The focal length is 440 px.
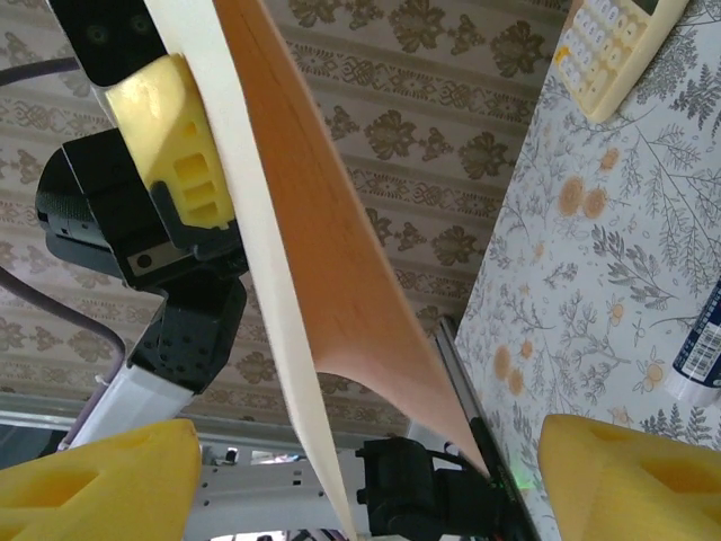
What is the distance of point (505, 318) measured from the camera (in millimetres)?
522

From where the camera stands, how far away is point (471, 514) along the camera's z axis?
1.406 feet

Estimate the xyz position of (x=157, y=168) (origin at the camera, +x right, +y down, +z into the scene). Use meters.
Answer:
(-0.064, -0.031, 0.135)

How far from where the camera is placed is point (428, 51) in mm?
569

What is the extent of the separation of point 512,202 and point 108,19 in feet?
1.546

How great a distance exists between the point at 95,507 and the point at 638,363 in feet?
1.141

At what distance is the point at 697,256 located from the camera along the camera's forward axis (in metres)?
0.280

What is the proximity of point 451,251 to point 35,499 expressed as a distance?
65.2cm

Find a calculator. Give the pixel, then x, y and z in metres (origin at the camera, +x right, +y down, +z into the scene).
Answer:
(614, 51), at (0.206, -0.180, 0.357)

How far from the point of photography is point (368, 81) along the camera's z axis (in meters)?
0.580

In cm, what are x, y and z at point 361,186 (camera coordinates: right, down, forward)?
(-0.4, -12.1, 63.7)

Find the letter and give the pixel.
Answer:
(327, 258)

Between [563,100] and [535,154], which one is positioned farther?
[535,154]

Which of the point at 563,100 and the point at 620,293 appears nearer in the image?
the point at 620,293

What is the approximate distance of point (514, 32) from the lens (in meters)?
0.565

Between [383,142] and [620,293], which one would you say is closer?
[620,293]

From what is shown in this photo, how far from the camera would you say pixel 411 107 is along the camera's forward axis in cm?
59.7

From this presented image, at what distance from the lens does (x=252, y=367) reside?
0.757m

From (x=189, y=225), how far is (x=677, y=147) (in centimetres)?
33.2
